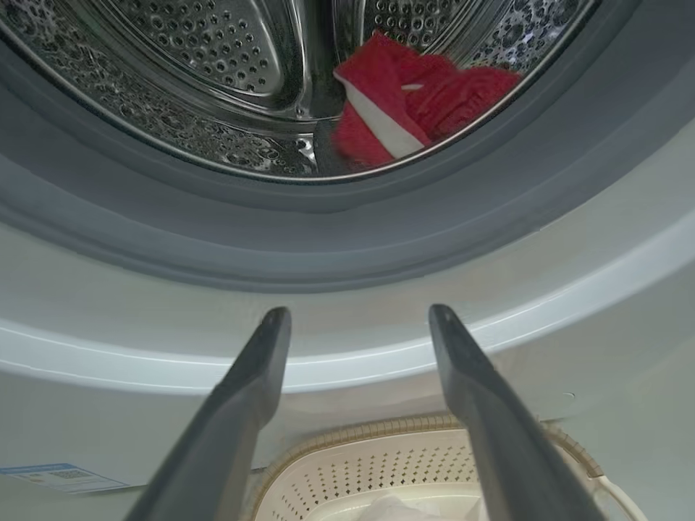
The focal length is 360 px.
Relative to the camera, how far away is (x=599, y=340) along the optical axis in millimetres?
228

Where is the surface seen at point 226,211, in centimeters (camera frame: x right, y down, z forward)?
(-5.4, -2.1, 15.8)

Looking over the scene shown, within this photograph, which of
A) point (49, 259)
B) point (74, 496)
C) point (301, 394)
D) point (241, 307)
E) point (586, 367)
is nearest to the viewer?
point (49, 259)

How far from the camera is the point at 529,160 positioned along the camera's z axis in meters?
0.15

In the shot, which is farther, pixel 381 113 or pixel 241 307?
pixel 381 113

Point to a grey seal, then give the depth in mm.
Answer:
(325, 238), 158 mm

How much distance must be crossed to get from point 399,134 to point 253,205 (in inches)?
5.33

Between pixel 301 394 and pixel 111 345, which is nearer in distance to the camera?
pixel 111 345

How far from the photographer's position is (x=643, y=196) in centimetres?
15.5

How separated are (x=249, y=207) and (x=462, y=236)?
9.8cm

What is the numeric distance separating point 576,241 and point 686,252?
5.6 cm

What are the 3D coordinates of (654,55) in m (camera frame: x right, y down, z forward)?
(0.109, -0.073, 0.118)

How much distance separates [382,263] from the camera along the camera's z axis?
0.17 m

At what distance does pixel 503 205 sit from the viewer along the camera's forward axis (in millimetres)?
149

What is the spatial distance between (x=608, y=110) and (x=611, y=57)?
23mm

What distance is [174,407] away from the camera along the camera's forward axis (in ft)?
0.68

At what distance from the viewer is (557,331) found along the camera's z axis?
0.20m

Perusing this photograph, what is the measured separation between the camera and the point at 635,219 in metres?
0.17
